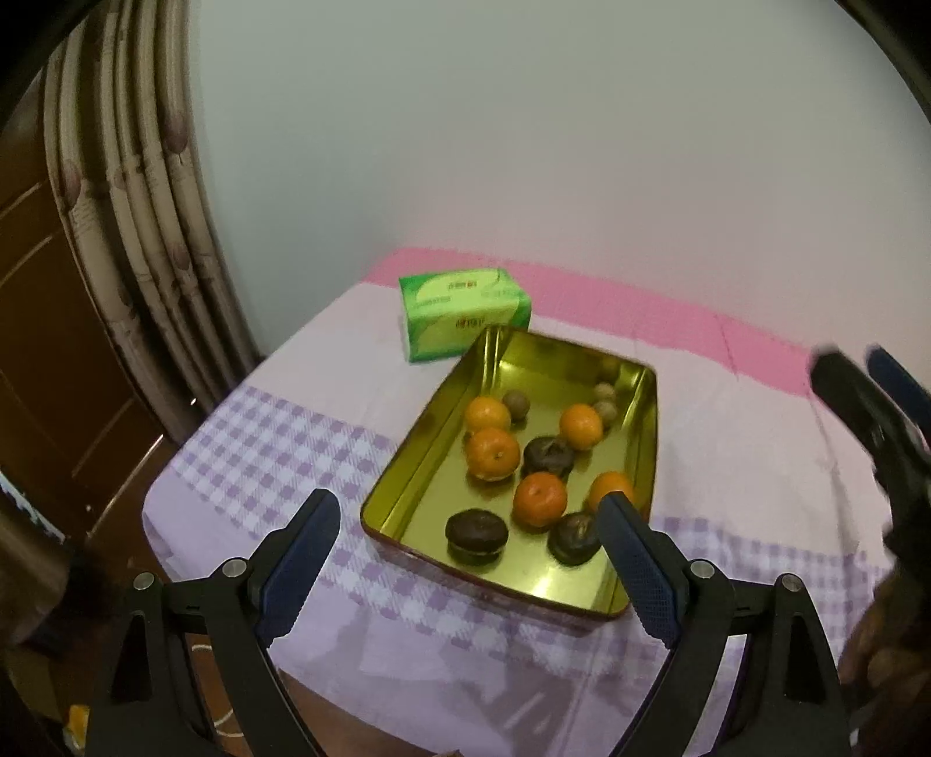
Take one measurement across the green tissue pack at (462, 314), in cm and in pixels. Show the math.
True size ≈ 13.3 cm
Opposite edges: (404, 320), (530, 307)
Size in pixels = sqrt((530 - 404)^2 + (320 - 307)^2) = 127 px
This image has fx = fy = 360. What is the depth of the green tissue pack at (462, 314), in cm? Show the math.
Distance = focal length * true size / size in pixels = 360 * 13.3 / 127 = 37.7 cm
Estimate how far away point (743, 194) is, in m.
0.34
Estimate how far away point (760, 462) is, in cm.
27.9
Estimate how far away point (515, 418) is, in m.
0.32
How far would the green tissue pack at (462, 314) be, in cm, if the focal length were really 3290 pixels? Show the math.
Distance = focal length * true size / size in pixels = 3290 * 13.3 / 127 = 344.5 cm
